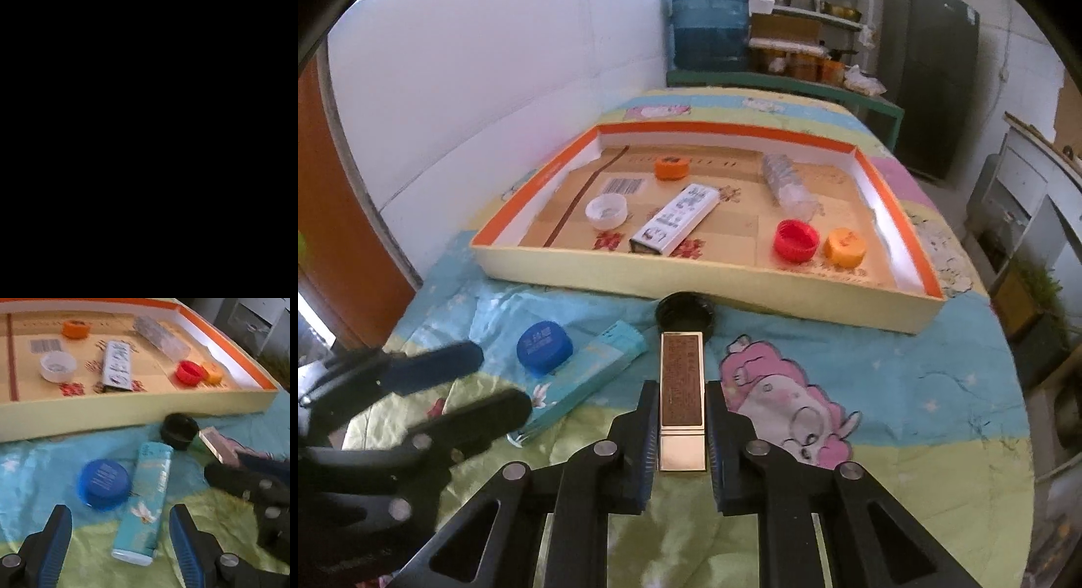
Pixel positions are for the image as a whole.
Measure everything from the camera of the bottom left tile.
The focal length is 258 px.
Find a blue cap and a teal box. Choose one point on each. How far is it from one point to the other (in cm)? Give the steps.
Blue cap: pixel (103, 483), depth ≈ 14.2 cm
Teal box: pixel (146, 491), depth ≈ 14.9 cm
Difference across the image ≈ 2.5 cm
Depth difference = 14.9 - 14.2 = 0.7 cm
Straight-line distance = √(difference across the image² + depth difference²) = √(2.5² + 0.7²) = 2.6 cm
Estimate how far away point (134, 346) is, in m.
0.273
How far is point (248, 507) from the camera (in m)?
0.168
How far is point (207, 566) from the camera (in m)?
0.074
